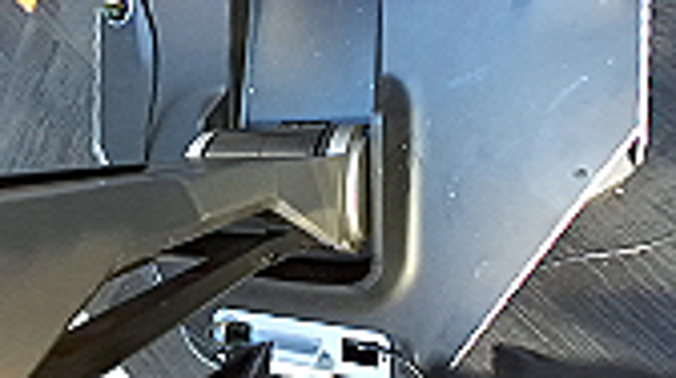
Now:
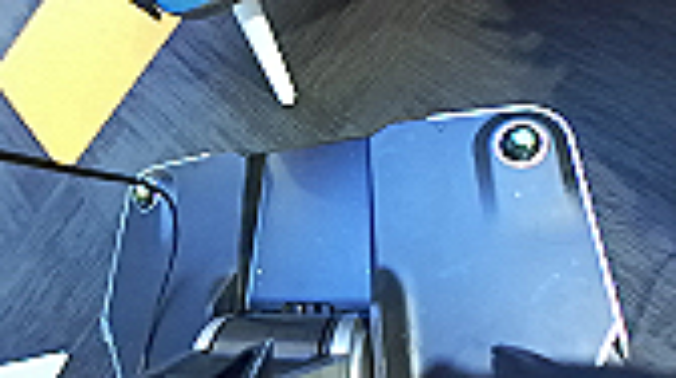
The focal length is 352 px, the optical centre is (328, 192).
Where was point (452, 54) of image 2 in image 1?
out of view
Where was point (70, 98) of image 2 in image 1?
out of view
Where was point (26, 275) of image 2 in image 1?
[20, 127]
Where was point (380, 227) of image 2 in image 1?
[387, 31]
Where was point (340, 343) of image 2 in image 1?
[336, 147]
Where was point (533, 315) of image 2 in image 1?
[548, 120]
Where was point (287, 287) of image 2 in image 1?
[283, 107]
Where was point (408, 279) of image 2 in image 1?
[415, 88]
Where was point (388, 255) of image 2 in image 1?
[394, 62]
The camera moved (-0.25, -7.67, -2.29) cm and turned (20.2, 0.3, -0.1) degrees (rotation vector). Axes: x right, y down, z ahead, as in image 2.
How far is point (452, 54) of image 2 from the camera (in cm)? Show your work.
Same point in image 1: out of view, so can't triangulate
Depth ≈ 76.1 cm
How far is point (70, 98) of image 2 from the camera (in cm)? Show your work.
Same point in image 1: out of view, so can't triangulate
Depth ≈ 111.6 cm
